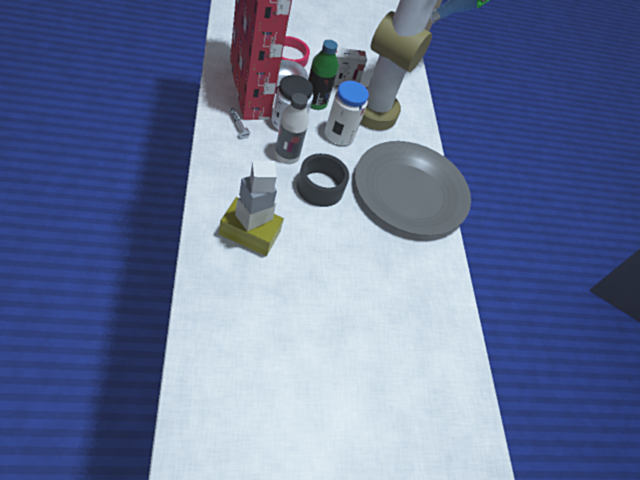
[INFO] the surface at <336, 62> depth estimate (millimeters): 1134
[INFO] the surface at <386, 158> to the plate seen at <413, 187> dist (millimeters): 85
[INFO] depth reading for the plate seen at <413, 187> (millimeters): 1138
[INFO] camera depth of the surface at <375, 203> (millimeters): 1079
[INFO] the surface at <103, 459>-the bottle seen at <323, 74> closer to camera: bottle seen at <323, 74>
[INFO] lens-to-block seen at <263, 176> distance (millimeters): 848
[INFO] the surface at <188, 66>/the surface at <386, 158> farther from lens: surface at <188, 66>
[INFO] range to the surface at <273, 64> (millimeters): 1049
